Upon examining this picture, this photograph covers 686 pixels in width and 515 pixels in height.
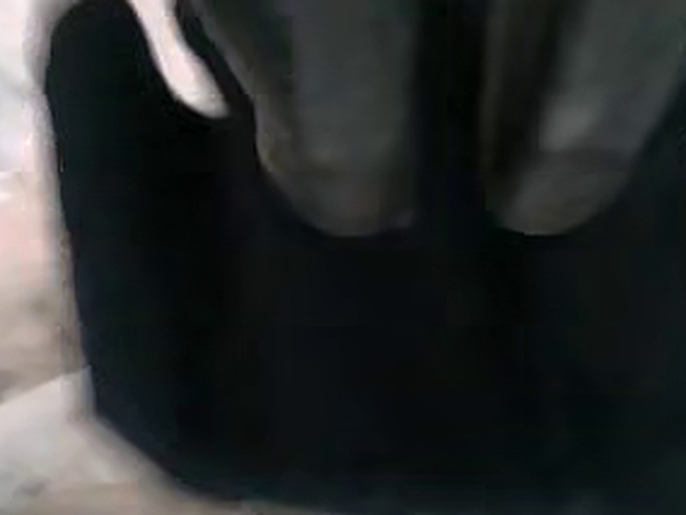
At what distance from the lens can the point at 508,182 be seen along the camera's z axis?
88mm

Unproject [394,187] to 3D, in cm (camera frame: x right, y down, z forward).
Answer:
(0.5, -0.6, 9.0)

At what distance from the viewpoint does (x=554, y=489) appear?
3.96 inches

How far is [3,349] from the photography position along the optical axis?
125.8 centimetres

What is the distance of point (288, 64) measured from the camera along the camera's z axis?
69mm

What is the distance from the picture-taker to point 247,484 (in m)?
0.100

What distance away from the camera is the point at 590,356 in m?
0.103

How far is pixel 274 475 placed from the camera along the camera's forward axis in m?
0.101

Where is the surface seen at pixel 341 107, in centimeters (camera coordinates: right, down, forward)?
(0.0, -1.1, 7.2)

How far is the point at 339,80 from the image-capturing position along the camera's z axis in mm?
69

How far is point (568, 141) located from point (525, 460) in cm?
3.9

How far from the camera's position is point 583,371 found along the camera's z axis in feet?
0.337

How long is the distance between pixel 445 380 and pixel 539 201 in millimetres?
24

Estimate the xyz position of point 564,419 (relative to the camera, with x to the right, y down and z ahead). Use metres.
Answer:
(0.024, 0.017, 0.102)
